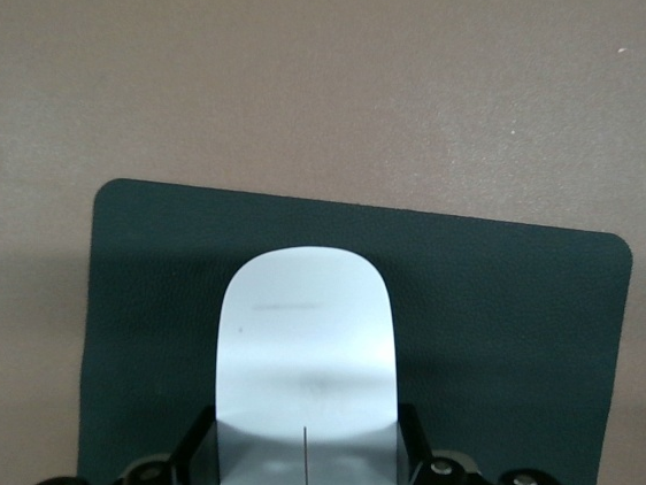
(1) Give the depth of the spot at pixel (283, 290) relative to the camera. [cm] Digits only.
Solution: 14.6
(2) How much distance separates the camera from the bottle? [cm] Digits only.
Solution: Not in this picture.
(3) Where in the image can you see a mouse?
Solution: (307, 371)
